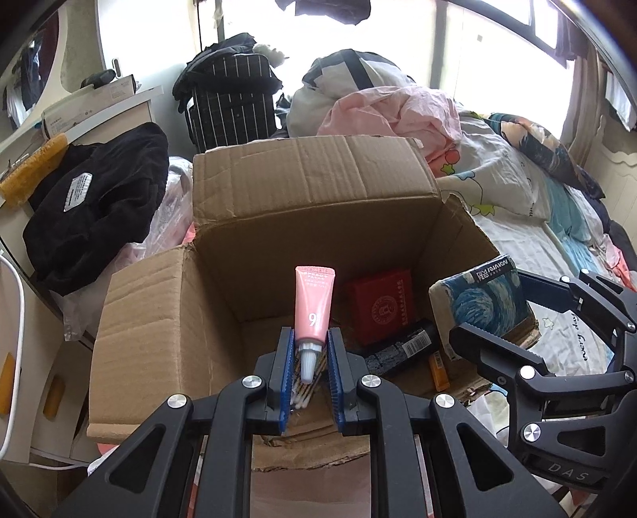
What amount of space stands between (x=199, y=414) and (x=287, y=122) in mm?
733

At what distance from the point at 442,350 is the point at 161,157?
1.417ft

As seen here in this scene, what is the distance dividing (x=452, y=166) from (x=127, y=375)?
65.9cm

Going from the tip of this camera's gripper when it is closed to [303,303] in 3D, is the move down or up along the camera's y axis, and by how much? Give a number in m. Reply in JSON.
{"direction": "up", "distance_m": 0.019}

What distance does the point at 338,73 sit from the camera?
1.473 ft

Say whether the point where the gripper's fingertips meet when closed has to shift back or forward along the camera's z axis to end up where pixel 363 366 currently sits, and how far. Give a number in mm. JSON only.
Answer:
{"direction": "back", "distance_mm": 39}

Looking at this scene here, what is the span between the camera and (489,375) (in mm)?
78

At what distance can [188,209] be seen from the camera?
1.233 ft

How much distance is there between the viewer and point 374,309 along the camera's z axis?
247mm

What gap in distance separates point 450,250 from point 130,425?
302 mm

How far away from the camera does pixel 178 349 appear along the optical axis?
0.394ft

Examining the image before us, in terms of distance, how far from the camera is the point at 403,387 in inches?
9.54

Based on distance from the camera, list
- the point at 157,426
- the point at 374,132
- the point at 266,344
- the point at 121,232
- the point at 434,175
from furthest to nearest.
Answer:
the point at 434,175 → the point at 374,132 → the point at 266,344 → the point at 121,232 → the point at 157,426

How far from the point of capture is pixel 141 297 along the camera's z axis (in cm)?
14.1

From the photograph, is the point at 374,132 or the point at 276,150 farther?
the point at 374,132

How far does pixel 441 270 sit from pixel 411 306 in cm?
5.4

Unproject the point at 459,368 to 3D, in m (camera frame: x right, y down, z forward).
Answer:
(0.175, 0.111, 0.231)

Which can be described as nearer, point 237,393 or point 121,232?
point 237,393

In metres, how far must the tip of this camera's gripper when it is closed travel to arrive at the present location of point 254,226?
0.104

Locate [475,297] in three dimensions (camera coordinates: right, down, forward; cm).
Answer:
(8.8, 1.3, 10.8)

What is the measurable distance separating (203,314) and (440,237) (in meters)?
0.242

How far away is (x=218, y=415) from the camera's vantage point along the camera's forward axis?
61 millimetres

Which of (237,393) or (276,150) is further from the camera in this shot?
(276,150)

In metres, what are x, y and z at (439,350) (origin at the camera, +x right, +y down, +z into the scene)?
(0.159, 0.094, 0.257)

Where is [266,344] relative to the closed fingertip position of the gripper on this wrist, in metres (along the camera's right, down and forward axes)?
(-0.050, 0.049, 0.149)

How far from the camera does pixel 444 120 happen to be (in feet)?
1.362

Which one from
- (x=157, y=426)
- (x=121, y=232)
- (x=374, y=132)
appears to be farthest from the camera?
(x=374, y=132)
